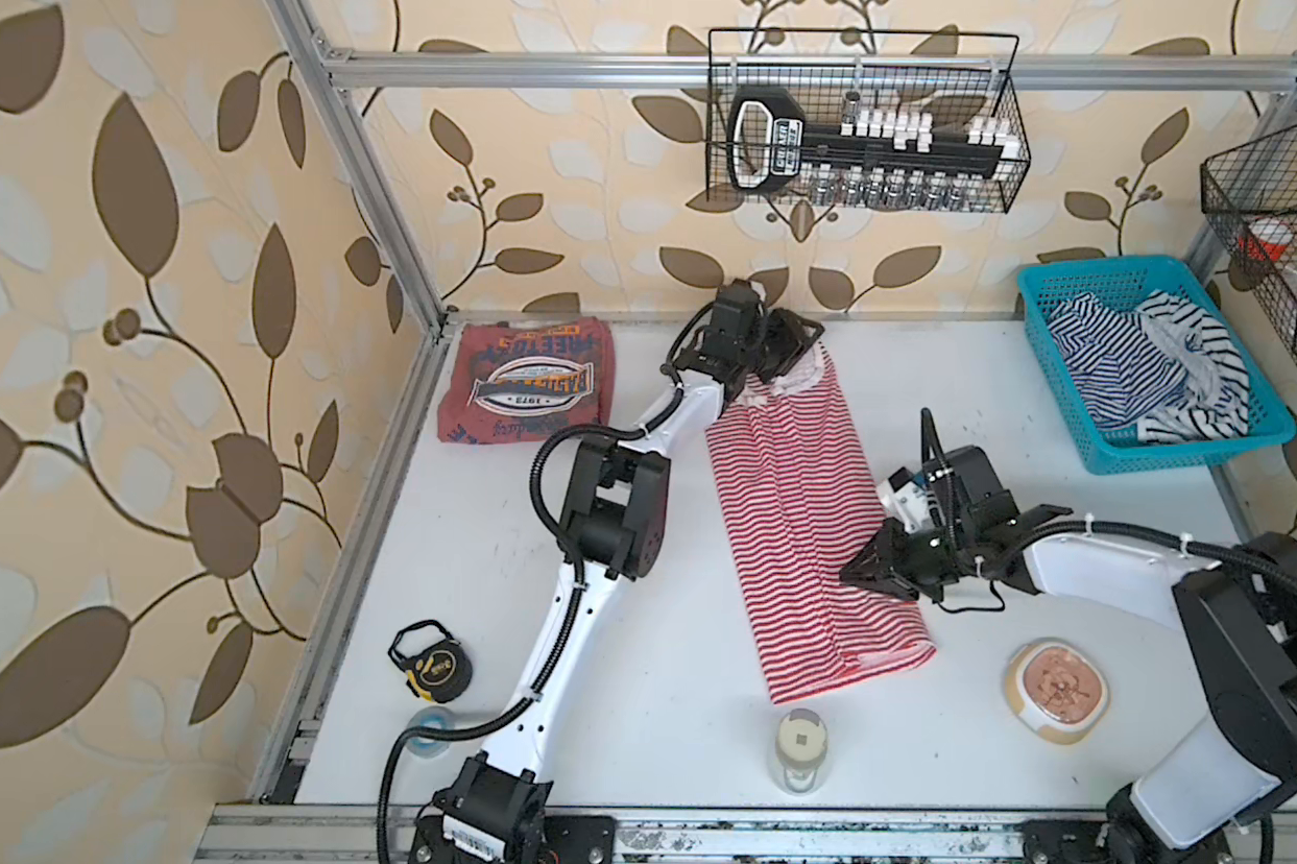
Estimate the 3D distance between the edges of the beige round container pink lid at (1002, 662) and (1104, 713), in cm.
11.0
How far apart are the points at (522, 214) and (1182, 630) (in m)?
0.964
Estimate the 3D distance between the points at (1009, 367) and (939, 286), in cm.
16.9
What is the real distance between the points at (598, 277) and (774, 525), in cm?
49.8
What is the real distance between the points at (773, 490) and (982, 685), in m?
0.340
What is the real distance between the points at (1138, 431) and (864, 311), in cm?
44.4
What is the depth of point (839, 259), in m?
1.182
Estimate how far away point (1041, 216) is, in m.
1.121
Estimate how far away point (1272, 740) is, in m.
0.466
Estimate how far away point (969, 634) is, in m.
0.899
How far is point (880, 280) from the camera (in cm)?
120.6
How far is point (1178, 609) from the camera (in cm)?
49.9
